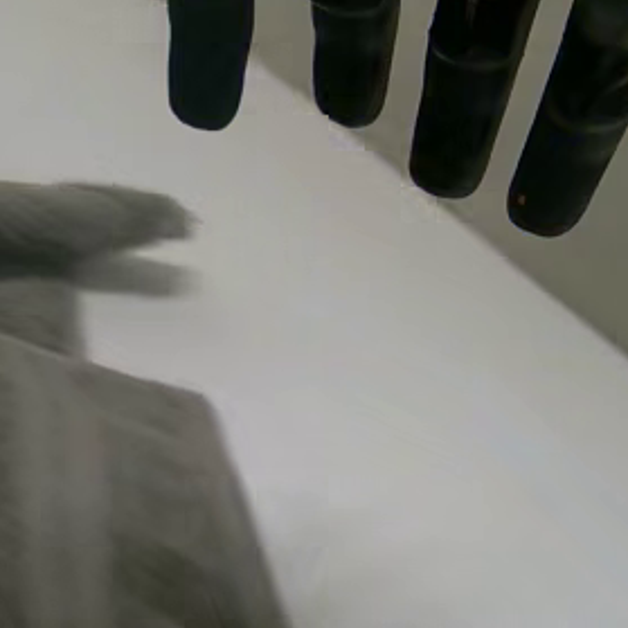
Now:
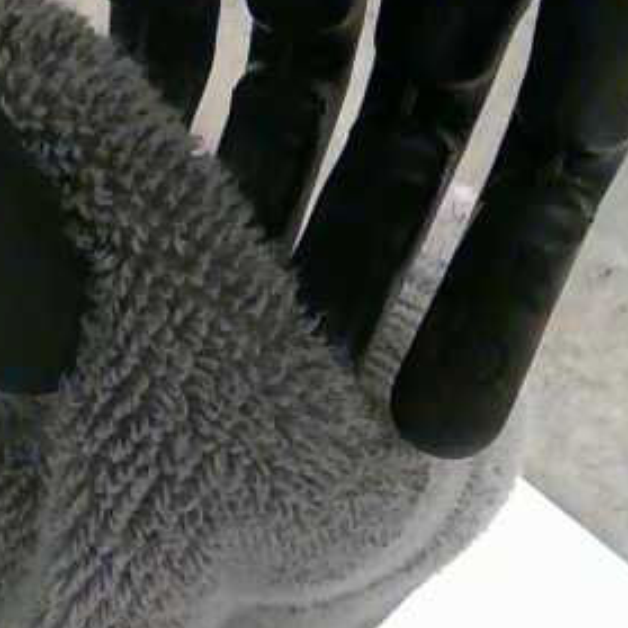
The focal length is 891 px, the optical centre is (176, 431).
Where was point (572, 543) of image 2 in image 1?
out of view
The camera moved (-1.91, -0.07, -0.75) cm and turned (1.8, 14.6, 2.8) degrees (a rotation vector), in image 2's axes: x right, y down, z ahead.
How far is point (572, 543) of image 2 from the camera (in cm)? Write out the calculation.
In image 1: out of view, so can't triangulate
Estimated depth: about 61.2 cm
